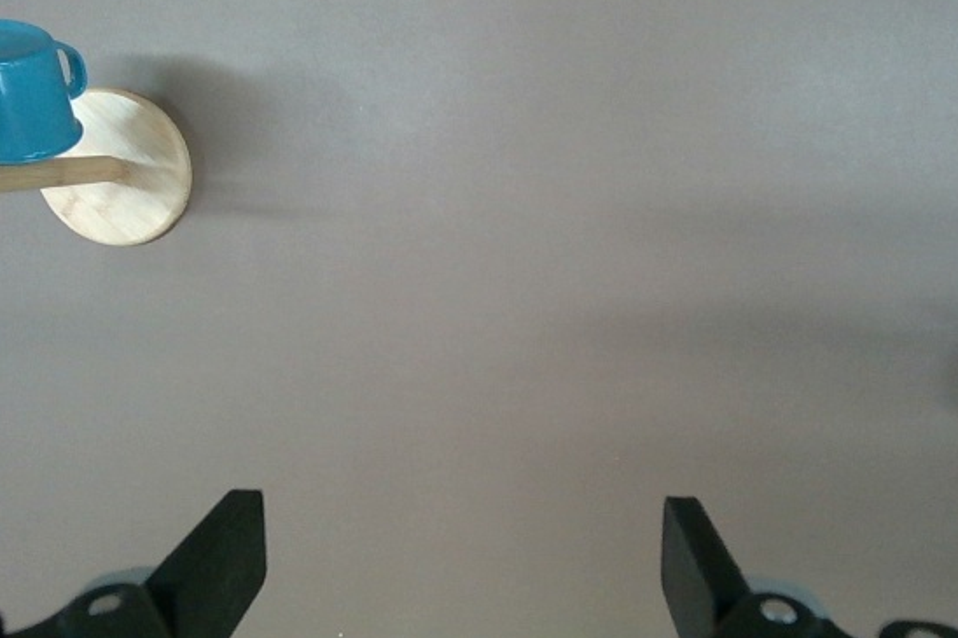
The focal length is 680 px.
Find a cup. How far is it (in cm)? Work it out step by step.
Location: (9, 91)
Endpoints: (14, 21), (14, 163)
Size in the image = 163 - 21 = 142 px
Real size ≈ 8.9 cm
Distance from the camera = focal length × real size / size in the image = 680 × 8.9 / 142 = 42.6 cm
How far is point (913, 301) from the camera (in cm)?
57.3
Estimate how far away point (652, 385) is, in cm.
59.6
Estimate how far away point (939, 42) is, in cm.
53.0
